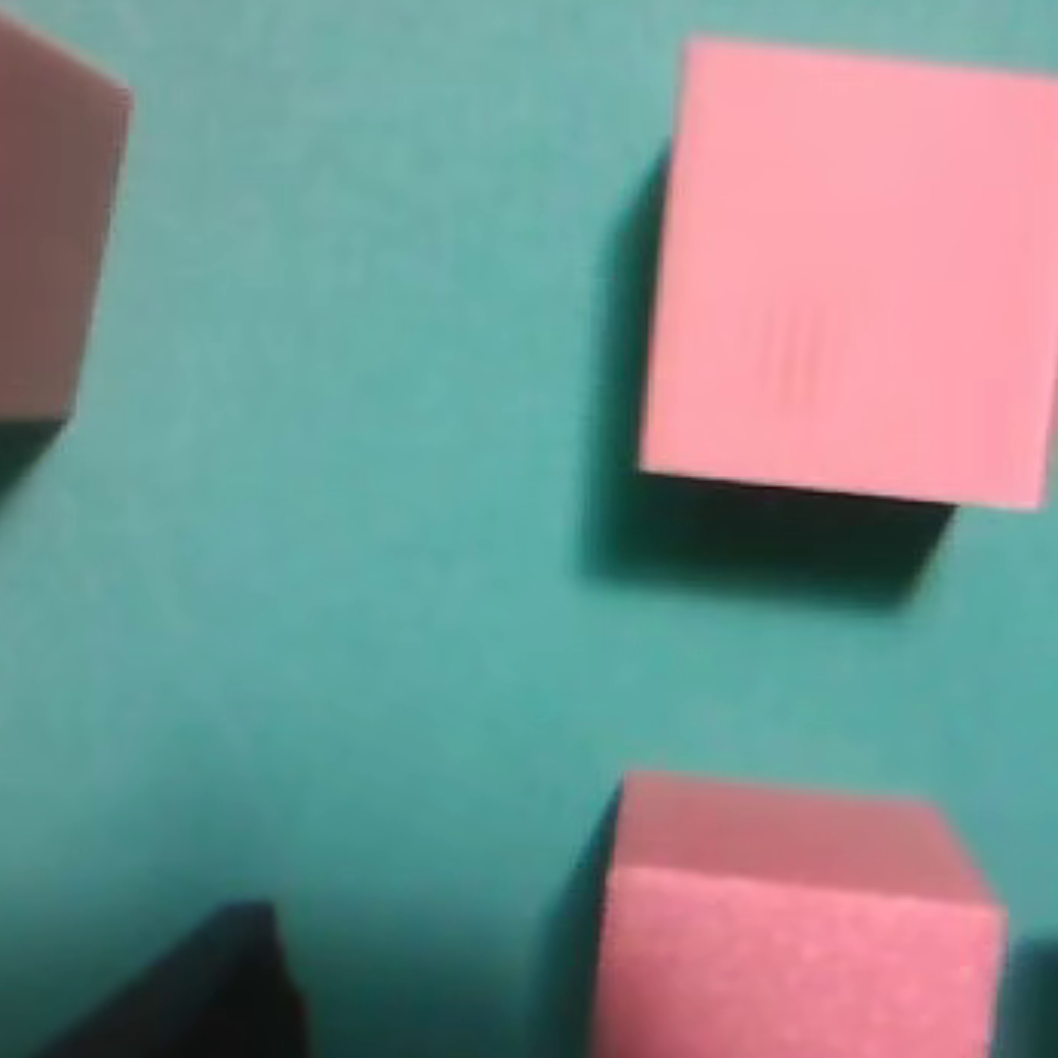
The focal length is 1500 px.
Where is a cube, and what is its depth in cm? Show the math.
Location: (799, 943)
Endpoints: (596, 1010), (985, 1052)
Size in pixels = √((985 - 596)² + (1052 - 1010)²) = 391 px
Physical size ≈ 3.0 cm
Depth = focal length · physical size / size in pixels = 1500 · 3.0 / 391 = 11.5 cm
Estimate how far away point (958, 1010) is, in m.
0.113
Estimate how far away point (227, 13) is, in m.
0.135
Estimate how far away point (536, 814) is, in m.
0.142
